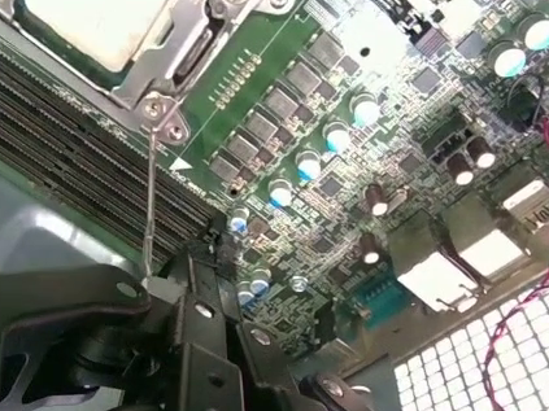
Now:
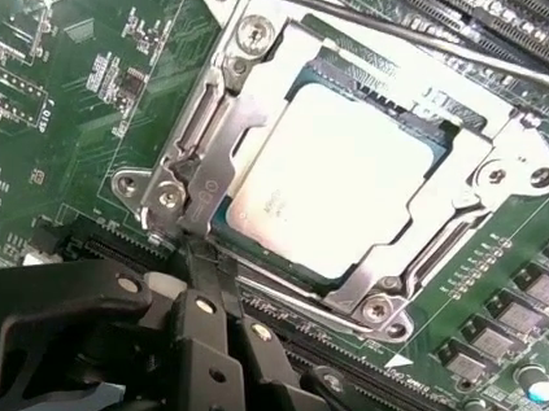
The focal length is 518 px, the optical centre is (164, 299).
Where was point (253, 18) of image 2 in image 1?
out of view
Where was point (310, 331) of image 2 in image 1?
[109, 128]
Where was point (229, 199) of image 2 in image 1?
out of view
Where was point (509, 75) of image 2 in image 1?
out of view
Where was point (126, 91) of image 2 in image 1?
out of view
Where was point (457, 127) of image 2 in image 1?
out of view
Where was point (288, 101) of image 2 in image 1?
out of view
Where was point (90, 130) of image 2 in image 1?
out of view
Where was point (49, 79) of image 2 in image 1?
out of view
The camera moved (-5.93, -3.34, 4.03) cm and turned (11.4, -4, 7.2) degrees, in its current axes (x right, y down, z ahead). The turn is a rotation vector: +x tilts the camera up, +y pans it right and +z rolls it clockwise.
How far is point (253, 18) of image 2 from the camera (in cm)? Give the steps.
Match in image 1: out of view, so can't triangulate
Estimated depth ~ 11.9 cm
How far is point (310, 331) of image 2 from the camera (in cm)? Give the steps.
Match in image 1: (109, 128)
Lens distortion: small
Without the rotation = (109, 128) rotated by (-11.4, 4, -7.2) degrees = (133, 243)
Disparity in x = 133 - 310 = -177 px
Pixels from centre = 133 - 164 = -31 px
Depth = (focal length * move right - pixels from centre * move ahead) / disparity = (518 * (-5.93) - (-31) * 4.03) / (-177) = (-3071.74 - (-124.93)) / (-177) = -2946.81 / (-177) = 16.6 cm
